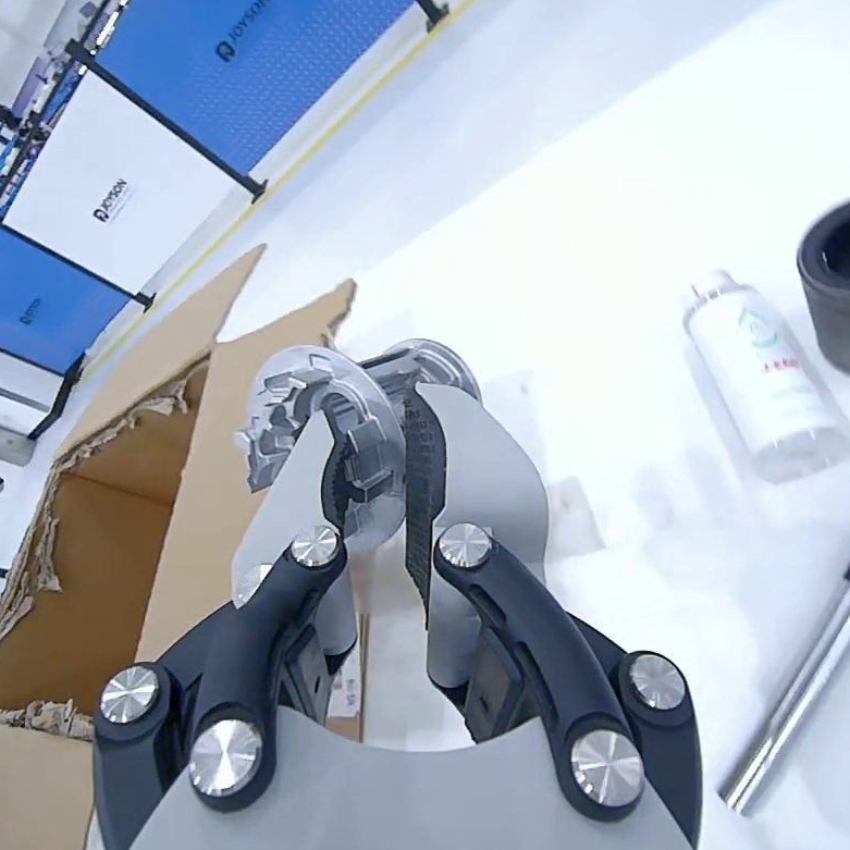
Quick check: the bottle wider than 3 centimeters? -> yes
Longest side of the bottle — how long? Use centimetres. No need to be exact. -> 11
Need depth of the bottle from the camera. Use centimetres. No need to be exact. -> 23
